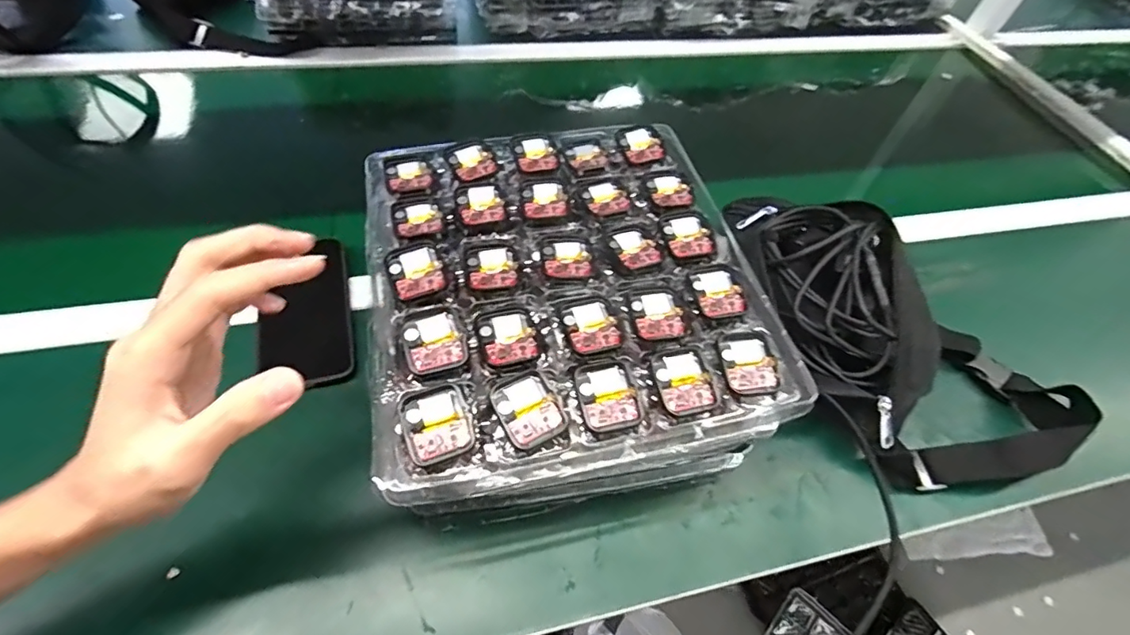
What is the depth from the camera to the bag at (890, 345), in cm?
47.2
